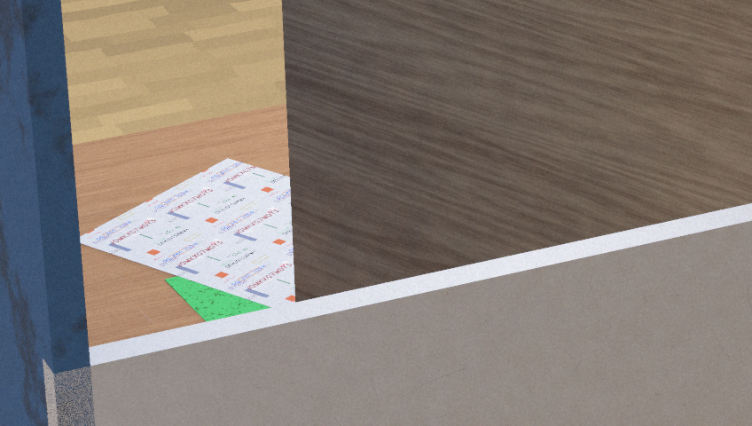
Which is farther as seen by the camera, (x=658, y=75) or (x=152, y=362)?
(x=658, y=75)

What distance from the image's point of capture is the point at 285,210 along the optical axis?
8.360 ft

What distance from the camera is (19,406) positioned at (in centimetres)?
157.6

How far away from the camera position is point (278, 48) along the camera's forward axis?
190.97 inches

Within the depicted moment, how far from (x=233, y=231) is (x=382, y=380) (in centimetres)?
95.7

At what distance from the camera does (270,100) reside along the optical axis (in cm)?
464.8

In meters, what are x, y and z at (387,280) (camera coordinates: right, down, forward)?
(0.008, 0.050, 2.125)

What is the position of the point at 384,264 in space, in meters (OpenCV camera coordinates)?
(0.006, 0.038, 2.121)

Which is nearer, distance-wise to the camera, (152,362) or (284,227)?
(152,362)

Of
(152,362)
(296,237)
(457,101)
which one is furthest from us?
(296,237)

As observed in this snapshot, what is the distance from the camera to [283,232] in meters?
2.51

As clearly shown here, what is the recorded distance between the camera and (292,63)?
2.12 meters

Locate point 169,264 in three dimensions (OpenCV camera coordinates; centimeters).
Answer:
(-17.7, 4.4, 245.7)

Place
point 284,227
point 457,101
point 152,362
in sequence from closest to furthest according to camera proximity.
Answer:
point 152,362 → point 457,101 → point 284,227

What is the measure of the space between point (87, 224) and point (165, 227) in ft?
0.23

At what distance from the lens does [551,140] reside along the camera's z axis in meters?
1.96

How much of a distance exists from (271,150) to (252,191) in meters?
0.09

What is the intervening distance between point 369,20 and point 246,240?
491mm

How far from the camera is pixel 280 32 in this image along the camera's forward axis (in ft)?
16.13

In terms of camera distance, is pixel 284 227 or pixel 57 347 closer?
pixel 57 347

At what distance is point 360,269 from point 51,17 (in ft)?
2.51

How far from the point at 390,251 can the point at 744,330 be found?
50.1cm

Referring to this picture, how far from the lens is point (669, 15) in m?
1.84
